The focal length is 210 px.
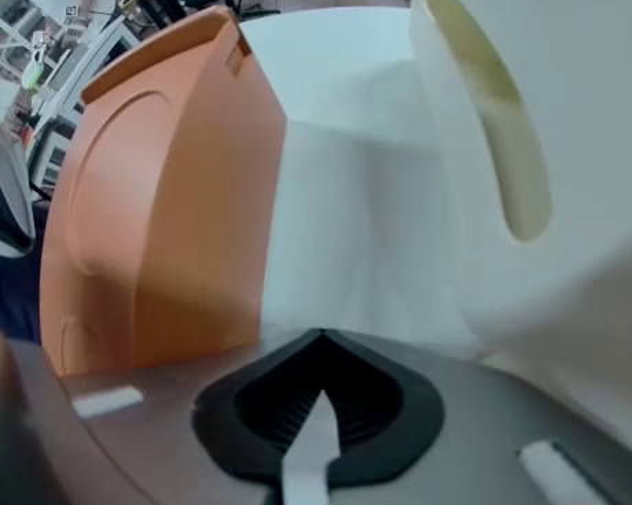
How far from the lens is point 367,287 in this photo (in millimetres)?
112

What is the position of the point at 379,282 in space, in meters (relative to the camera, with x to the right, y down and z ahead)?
(0.035, 0.017, 0.111)

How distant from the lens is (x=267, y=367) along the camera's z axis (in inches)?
3.13

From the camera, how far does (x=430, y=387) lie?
60 mm

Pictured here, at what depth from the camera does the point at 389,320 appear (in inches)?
4.29

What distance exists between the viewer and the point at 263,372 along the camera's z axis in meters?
0.075

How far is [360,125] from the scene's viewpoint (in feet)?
0.413

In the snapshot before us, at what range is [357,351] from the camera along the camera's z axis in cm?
8.9

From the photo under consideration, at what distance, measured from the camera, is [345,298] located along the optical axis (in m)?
0.114

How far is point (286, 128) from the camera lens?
0.136 metres

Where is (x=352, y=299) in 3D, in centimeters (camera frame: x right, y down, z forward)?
(2.0, 2.6, 11.3)
